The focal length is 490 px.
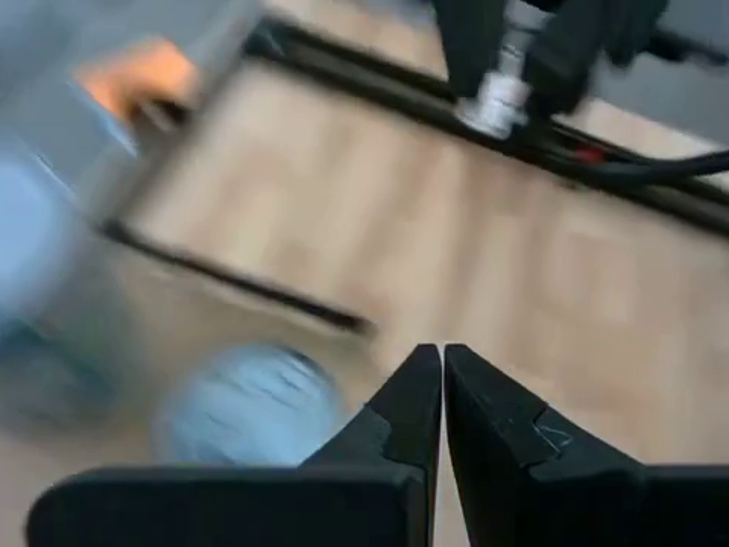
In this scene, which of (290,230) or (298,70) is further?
(298,70)

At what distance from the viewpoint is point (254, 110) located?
593 millimetres

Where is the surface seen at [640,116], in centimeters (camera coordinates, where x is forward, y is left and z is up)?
(70.1, -40.9, 23.4)

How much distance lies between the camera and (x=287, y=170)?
1.817 ft

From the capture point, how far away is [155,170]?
1.711ft

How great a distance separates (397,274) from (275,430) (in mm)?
286

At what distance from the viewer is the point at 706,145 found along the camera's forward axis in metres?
0.677

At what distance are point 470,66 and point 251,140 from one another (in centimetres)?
40.8

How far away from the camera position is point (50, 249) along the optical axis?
0.168 m

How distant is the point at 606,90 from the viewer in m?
0.725

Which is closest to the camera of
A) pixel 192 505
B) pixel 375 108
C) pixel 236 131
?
pixel 192 505

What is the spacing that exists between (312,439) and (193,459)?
0.180 feet

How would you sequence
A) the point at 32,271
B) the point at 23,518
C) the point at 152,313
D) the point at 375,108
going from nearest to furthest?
the point at 32,271
the point at 23,518
the point at 152,313
the point at 375,108

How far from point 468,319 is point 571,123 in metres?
0.352

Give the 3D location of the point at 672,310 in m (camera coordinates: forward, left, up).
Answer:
(0.529, -0.347, -0.042)

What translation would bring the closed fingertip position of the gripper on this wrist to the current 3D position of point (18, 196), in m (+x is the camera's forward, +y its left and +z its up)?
(0.067, 0.136, 0.046)

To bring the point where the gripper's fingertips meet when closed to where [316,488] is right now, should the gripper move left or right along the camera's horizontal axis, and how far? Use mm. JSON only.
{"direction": "left", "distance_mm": 21}

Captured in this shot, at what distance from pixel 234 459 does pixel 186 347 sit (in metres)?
0.226

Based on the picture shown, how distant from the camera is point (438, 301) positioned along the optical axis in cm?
49.6

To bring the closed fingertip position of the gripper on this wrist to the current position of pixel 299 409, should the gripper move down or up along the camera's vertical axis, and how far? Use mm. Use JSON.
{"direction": "down", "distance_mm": 48}

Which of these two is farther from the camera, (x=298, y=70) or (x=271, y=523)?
(x=298, y=70)

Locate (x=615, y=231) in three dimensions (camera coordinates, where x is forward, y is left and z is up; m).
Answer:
(0.578, -0.306, 0.051)

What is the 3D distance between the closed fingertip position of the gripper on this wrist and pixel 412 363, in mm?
18

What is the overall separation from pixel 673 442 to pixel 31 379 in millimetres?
510

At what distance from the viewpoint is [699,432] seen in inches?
18.03

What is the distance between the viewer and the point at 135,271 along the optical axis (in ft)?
1.532

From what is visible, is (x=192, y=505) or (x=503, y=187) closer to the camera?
(x=192, y=505)
